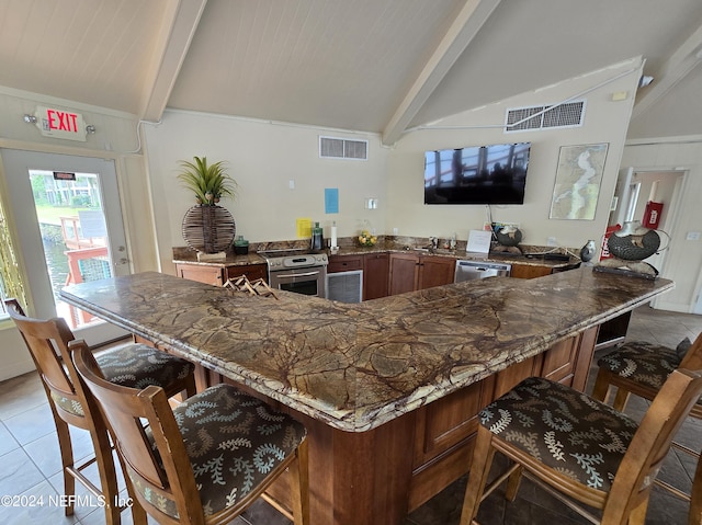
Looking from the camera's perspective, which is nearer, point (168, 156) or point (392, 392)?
point (392, 392)

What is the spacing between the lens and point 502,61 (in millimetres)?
3156

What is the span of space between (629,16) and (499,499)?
12.3ft

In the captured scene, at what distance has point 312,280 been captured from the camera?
11.8 feet

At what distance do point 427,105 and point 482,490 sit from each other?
406 cm

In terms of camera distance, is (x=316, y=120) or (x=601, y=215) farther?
(x=316, y=120)

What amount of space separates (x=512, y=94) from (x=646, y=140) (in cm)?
225

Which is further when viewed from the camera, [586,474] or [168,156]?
[168,156]

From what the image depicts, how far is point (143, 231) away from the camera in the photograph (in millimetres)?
3305

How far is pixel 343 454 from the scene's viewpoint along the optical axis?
3.34 feet

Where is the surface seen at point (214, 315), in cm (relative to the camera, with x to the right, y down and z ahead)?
(-58, 22, 131)

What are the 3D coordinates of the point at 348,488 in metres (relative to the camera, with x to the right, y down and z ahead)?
(-0.01, 0.77, 1.04)

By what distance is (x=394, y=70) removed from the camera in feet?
10.9

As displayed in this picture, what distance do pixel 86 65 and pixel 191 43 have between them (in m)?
0.83

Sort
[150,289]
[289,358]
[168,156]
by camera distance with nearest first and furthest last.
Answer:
[289,358], [150,289], [168,156]

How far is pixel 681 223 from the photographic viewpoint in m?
4.26

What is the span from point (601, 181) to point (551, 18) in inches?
66.6

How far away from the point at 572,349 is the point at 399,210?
3229 mm

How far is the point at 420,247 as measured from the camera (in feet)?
14.7

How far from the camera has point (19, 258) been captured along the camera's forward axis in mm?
2562

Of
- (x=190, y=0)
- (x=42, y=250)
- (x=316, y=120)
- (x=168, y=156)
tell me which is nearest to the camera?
(x=190, y=0)

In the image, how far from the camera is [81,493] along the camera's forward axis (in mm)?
1573

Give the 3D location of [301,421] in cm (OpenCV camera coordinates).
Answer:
(-18, 58, 112)
